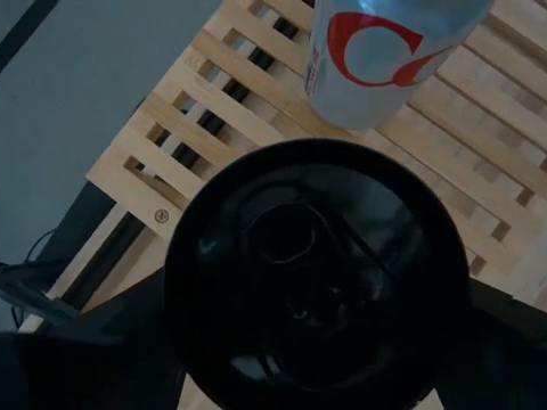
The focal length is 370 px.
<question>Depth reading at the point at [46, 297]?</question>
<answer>approximately 37.6 centimetres</answer>
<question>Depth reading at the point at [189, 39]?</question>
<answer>approximately 128.2 centimetres</answer>
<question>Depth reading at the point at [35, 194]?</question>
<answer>approximately 125.9 centimetres</answer>
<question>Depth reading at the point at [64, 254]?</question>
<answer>approximately 46.6 centimetres</answer>
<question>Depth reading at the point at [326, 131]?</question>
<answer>approximately 23.5 centimetres</answer>
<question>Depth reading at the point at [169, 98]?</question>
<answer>approximately 24.0 centimetres</answer>
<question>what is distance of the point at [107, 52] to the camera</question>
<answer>approximately 129.5 centimetres</answer>
